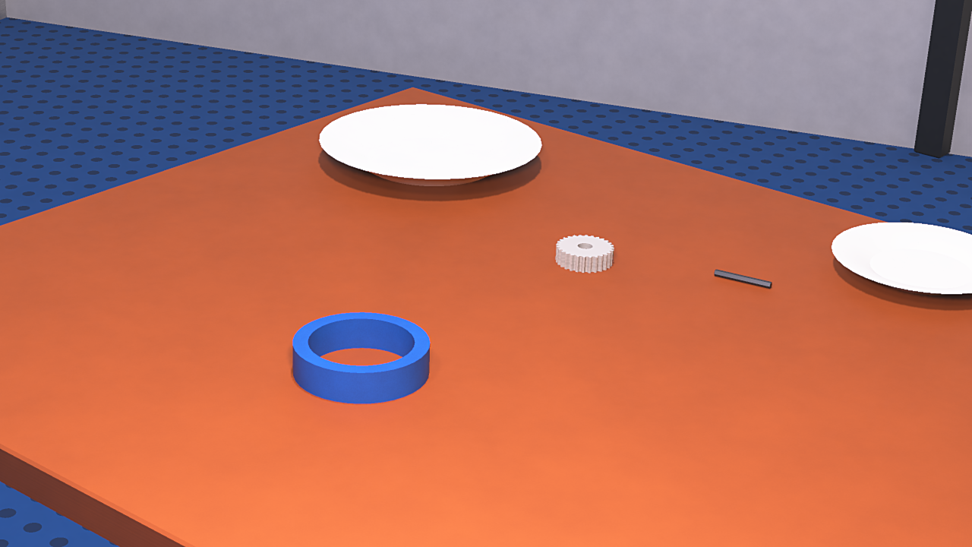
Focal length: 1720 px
i need the depth for the plate near (909, 257)
[m] Tell me briefly.
Answer:
Somewhere near 1.45 metres.
i need the depth for the gear near (584, 254)
[m] Tell me briefly.
Answer:
Somewhere near 1.41 metres.
i need the depth for the spot at pixel (402, 483)
[m] Tell me briefly.
Answer:
Somewhere near 1.09 metres.
i need the depth for the spot at pixel (203, 5)
[m] Tell me briefly.
Answer:
Somewhere near 4.22 metres.
i need the depth for the spot at pixel (184, 342)
[m] Tell me briefly.
Answer:
Somewhere near 1.27 metres.
i need the depth for the spot at pixel (435, 133)
[m] Tell me briefly.
Answer:
Somewhere near 1.69 metres.
Depth reading at the spot at pixel (384, 174)? [m] Tell me briefly.
Answer:
Maybe 1.54 metres.
